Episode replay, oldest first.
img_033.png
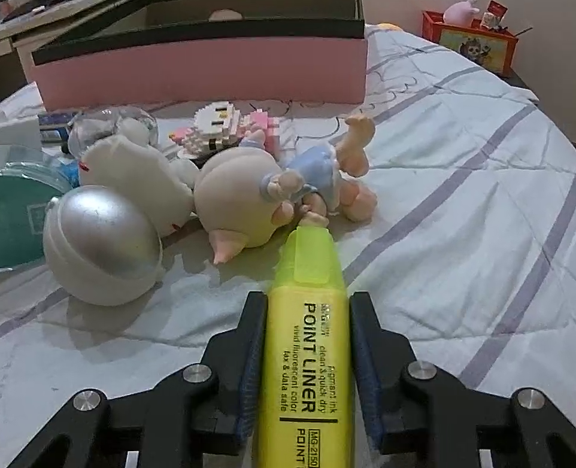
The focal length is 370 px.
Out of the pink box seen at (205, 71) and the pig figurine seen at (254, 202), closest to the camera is the pig figurine.
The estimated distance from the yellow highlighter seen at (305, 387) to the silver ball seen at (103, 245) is 8cm.
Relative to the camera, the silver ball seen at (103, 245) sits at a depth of 11cm.
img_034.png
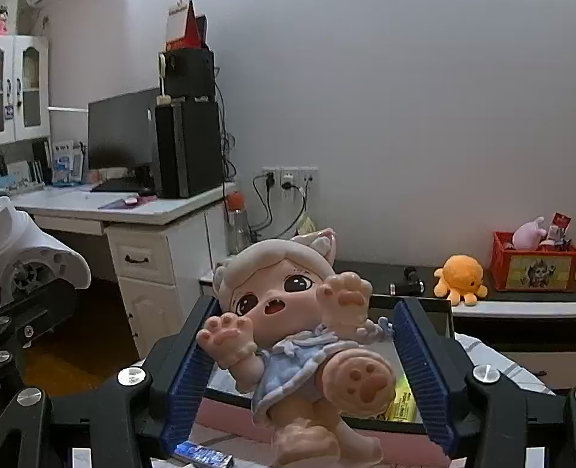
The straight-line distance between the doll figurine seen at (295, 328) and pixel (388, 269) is 137cm.
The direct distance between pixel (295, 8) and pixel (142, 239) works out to 107cm.
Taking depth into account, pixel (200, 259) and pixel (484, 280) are 106cm apart.
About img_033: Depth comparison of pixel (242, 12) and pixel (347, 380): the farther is pixel (242, 12).
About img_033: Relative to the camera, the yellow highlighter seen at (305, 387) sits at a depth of 9cm.
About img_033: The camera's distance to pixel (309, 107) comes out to 23cm.
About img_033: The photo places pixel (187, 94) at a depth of 24cm.
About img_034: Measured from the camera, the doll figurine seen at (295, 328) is 10cm away.
